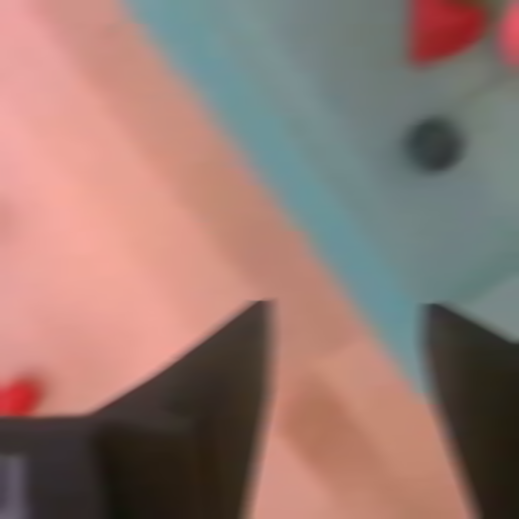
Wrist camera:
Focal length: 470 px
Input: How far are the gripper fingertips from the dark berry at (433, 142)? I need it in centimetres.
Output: ~14.6 centimeters
